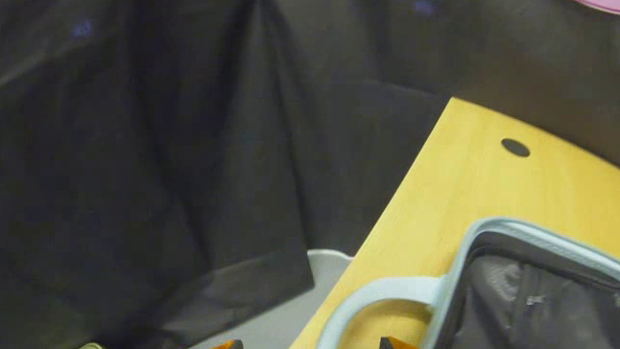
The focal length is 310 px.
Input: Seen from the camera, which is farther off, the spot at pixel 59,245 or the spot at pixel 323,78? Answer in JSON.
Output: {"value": "spot at pixel 323,78"}
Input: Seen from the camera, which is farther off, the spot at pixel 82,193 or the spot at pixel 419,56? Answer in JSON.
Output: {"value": "spot at pixel 419,56"}
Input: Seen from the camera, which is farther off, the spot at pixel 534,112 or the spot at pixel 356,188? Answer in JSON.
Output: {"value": "spot at pixel 356,188"}
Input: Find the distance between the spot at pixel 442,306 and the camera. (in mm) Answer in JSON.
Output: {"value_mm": 160}
